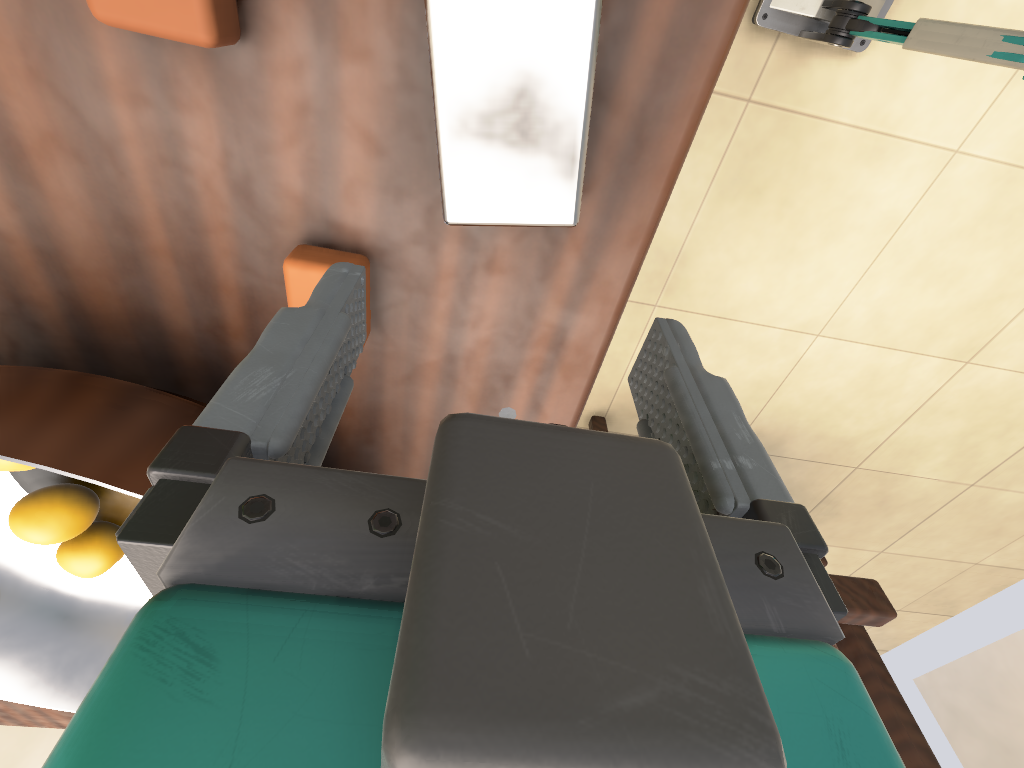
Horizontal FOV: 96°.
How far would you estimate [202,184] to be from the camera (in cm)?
25.6

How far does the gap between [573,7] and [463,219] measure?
3.78 inches

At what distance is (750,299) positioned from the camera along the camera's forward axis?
1134 millimetres

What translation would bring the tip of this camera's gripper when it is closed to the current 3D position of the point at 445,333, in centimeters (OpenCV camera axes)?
(-4.5, -1.6, 16.2)

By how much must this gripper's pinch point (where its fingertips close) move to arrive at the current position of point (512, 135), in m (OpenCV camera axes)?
(0.002, -0.093, 0.050)

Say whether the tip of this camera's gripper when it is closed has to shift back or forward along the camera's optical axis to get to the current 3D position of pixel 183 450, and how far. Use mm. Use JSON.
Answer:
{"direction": "back", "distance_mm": 78}

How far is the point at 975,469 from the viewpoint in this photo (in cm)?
153.9

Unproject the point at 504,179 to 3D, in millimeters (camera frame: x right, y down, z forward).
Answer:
(-4, -98, 220)

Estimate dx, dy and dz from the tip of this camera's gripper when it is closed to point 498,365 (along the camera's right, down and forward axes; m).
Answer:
(-0.009, 0.006, 0.180)

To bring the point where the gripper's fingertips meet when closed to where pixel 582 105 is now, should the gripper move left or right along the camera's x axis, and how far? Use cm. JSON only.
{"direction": "right", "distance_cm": 3.2}

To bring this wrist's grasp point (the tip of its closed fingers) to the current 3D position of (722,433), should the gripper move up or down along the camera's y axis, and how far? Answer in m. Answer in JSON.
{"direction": "down", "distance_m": 0.031}

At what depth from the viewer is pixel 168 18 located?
0.610 feet

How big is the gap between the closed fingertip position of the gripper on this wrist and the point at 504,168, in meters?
0.101

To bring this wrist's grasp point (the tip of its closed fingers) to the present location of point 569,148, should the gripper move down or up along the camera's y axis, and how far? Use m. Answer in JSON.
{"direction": "up", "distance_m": 0.088}

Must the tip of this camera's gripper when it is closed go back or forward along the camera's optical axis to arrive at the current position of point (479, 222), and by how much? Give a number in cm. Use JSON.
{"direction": "forward", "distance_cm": 7.6}

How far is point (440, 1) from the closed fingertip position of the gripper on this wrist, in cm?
13.3

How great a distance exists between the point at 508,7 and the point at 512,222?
84mm

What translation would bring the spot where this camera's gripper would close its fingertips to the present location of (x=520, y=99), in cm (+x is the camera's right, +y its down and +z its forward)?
(0.5, -10.3, 4.1)

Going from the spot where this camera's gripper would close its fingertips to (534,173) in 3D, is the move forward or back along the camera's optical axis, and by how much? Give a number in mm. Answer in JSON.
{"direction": "forward", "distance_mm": 61}

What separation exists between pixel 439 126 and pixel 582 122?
2.51 inches
